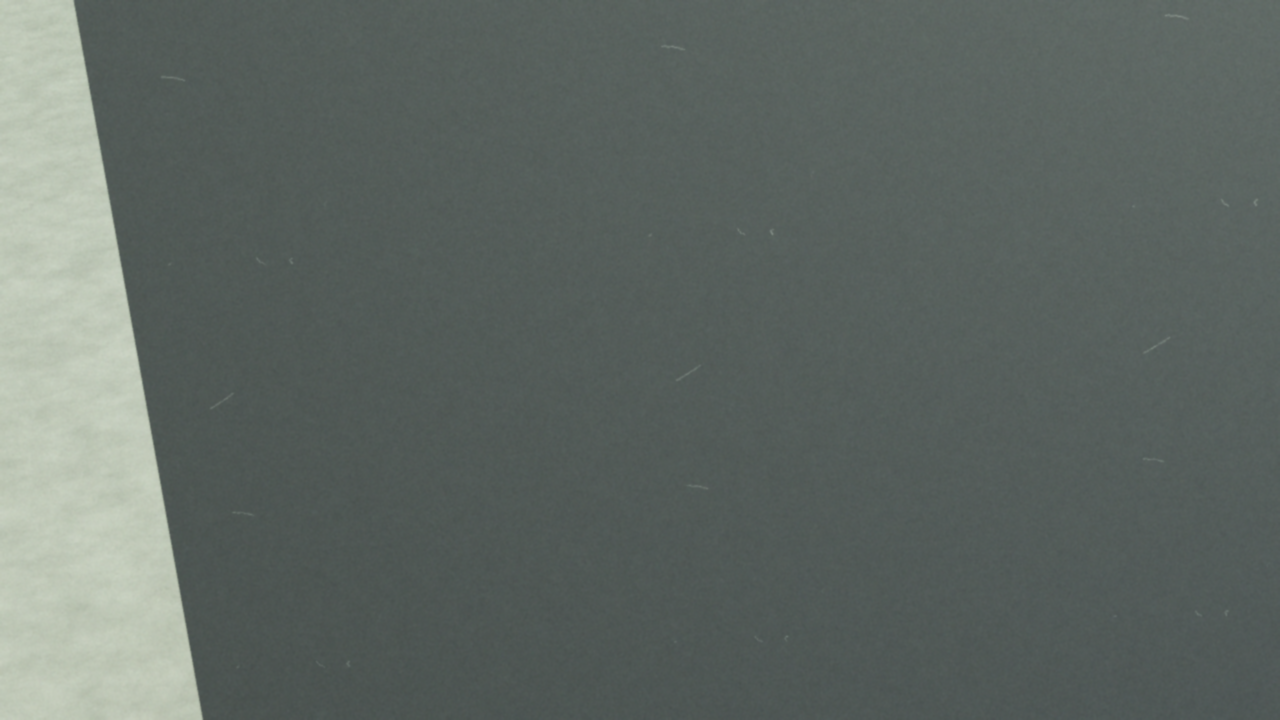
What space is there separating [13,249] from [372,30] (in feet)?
10.98

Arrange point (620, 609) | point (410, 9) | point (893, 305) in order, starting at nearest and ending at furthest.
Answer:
point (410, 9) → point (893, 305) → point (620, 609)

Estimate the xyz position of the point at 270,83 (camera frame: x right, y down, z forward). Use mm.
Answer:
(-58, -43, 332)

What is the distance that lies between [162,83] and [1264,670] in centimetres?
21.8

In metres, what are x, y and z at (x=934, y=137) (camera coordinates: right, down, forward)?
(0.047, -0.035, 0.337)

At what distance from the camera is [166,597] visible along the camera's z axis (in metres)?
2.49

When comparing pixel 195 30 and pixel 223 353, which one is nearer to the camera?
pixel 195 30

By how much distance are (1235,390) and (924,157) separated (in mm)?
69

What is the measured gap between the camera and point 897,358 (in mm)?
354

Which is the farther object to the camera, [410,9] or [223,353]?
[223,353]

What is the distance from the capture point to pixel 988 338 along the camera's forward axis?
353 millimetres

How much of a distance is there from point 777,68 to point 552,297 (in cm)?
5.3

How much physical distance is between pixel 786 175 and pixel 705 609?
0.271ft

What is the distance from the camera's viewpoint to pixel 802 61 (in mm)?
332

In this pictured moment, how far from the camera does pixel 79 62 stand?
4.46 meters

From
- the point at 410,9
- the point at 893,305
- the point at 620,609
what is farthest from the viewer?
the point at 620,609

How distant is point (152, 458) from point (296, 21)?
2562 mm

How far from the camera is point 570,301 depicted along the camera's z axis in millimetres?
349

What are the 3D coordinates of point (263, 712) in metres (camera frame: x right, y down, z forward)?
(-0.068, 0.064, 0.383)

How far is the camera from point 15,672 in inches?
93.14

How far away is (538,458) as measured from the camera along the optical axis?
0.36 m

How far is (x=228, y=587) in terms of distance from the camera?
0.37 metres
